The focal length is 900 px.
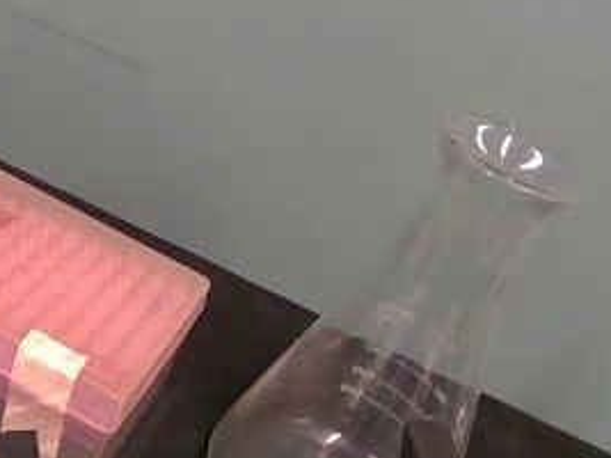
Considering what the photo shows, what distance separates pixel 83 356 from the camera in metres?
0.263

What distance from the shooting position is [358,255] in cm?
71.1

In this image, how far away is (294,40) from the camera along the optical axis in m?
0.652

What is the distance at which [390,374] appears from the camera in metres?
0.274

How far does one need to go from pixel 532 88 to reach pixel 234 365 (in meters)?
0.348

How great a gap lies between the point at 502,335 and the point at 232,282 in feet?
1.122

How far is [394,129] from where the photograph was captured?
66.5cm

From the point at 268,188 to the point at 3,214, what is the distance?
404mm

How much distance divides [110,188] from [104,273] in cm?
43.9

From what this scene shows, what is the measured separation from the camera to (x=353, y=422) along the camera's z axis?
0.916 ft

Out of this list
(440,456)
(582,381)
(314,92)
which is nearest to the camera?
(440,456)

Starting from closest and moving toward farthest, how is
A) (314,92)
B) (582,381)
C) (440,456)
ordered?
(440,456) → (314,92) → (582,381)

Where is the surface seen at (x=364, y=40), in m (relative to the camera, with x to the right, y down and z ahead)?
(0.041, -0.134, 0.642)

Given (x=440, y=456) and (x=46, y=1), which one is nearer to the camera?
(x=440, y=456)

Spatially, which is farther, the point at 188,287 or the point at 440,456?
the point at 188,287

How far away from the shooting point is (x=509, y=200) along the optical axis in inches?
9.91

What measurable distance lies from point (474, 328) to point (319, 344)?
0.155 feet

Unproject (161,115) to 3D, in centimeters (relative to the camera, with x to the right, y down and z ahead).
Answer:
(-11.3, -8.9, 69.8)

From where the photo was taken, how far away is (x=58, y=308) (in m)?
0.284

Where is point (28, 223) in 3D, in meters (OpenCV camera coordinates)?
(-0.098, -0.002, 0.312)

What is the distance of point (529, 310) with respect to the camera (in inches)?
27.65

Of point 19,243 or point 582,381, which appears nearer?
point 19,243

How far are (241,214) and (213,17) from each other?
0.159 meters
